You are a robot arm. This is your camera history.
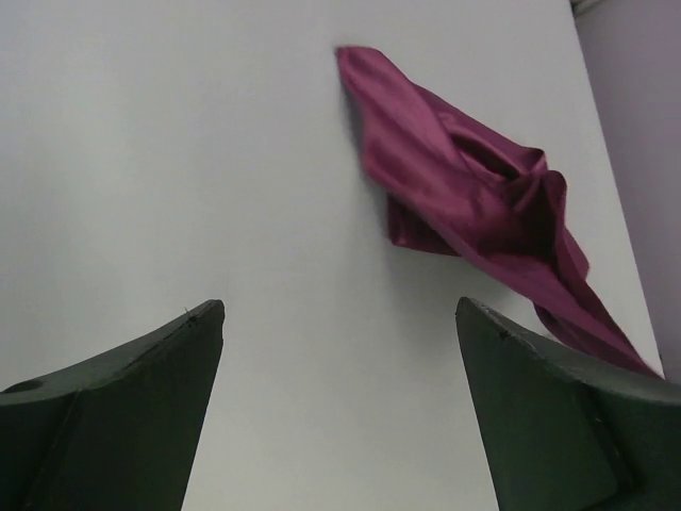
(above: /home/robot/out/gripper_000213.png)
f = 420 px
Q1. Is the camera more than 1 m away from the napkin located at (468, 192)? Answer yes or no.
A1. No

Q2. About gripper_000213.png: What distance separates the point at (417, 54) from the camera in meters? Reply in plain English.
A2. That's 0.485 m.

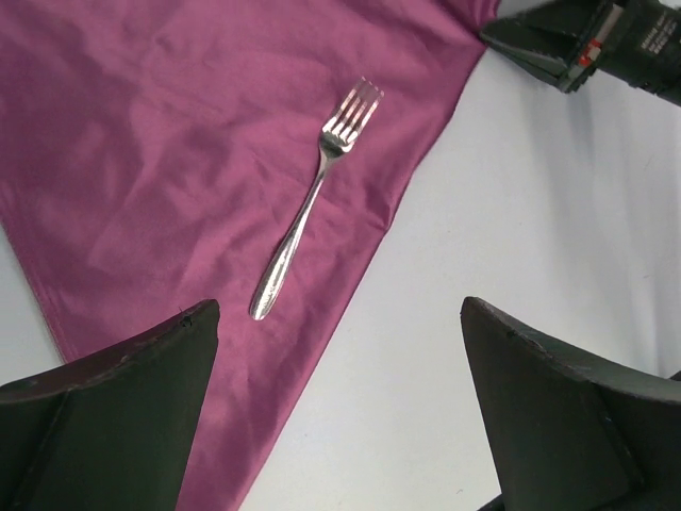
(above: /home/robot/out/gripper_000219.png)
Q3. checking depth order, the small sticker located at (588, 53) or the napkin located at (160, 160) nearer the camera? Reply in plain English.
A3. Looks like the napkin.

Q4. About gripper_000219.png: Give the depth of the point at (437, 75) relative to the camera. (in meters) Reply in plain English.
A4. 0.350 m or so.

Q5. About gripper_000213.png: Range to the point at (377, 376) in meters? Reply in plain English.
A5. Roughly 0.386 m.

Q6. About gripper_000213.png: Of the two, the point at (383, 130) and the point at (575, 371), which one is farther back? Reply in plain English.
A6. The point at (383, 130), by depth.

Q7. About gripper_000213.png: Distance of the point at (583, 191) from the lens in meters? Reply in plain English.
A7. The camera is 0.634 m from the point at (583, 191).

